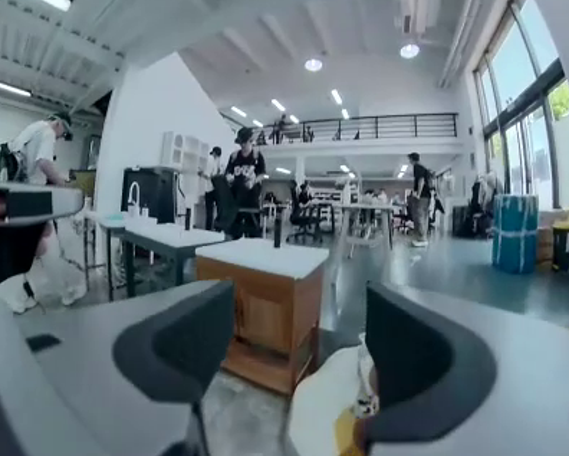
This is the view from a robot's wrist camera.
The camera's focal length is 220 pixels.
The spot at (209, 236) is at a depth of 1.6 metres.
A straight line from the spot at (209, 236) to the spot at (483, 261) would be 3.6 metres long.
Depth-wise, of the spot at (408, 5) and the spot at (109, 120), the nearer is the spot at (109, 120).
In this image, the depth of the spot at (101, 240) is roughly 2.4 metres.
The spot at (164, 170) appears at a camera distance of 2.5 metres.
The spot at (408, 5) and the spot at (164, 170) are 5.9 metres apart.
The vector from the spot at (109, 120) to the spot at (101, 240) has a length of 1.5 metres.
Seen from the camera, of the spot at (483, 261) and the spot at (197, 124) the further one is the spot at (197, 124).
